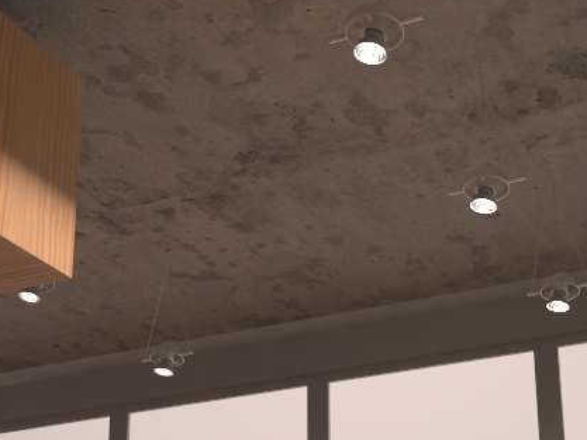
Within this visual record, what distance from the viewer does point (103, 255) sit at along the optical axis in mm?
4947

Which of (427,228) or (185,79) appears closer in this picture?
(185,79)

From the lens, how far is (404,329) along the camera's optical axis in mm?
5244

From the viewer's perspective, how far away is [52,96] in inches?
130

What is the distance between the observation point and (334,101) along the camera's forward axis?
3.92 meters

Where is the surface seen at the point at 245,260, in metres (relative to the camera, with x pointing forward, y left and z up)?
(4.99, 0.19, -0.16)

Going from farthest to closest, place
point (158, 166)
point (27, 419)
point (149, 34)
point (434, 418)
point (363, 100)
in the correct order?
point (27, 419), point (434, 418), point (158, 166), point (363, 100), point (149, 34)

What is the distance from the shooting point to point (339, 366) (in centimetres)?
531

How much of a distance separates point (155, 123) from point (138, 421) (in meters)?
2.09

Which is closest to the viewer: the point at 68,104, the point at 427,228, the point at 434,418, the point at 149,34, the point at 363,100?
the point at 68,104

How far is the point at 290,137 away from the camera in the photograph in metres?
4.12

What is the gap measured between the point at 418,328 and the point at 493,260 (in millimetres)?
472

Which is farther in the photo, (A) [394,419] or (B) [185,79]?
(A) [394,419]

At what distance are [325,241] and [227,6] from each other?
4.92ft

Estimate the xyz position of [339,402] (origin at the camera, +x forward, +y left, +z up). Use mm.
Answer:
(5287, -197, -782)

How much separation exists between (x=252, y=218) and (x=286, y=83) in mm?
916

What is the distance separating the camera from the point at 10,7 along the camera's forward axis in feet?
11.5

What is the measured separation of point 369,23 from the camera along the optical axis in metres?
2.85

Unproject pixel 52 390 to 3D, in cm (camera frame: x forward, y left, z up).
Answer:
(595, 115, -81)

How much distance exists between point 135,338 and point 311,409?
0.95 meters

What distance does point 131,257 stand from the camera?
4969 mm

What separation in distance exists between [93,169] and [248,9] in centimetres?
107
